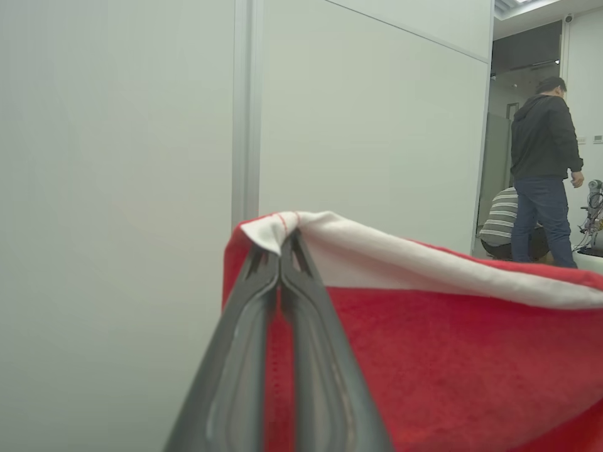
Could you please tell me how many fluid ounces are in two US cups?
There are 16 US fluid ounces in two US cups.
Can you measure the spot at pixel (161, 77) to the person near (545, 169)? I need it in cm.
224.9
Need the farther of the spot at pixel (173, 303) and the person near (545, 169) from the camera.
person near (545, 169)
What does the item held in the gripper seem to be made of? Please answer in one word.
Fabric
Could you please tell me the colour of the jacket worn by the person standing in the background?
The standing person's jacket is black.
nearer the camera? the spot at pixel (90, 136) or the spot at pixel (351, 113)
spot at pixel (90, 136)
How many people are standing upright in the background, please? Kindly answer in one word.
One
